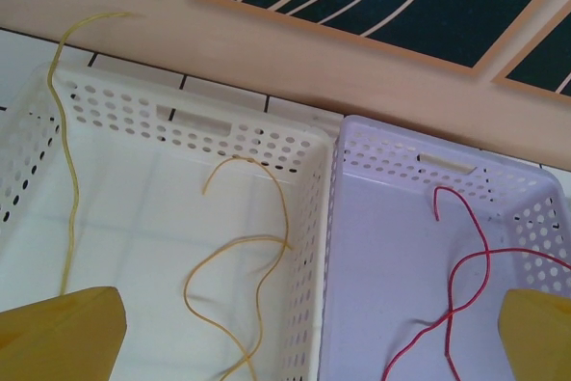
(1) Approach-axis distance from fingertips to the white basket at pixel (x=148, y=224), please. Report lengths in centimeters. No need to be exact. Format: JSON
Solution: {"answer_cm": 22}
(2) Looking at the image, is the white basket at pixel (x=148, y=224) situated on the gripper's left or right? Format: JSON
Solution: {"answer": "left"}
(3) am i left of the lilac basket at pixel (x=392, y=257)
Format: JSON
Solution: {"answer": true}
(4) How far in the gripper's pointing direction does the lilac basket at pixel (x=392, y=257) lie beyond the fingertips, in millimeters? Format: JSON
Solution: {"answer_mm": 245}
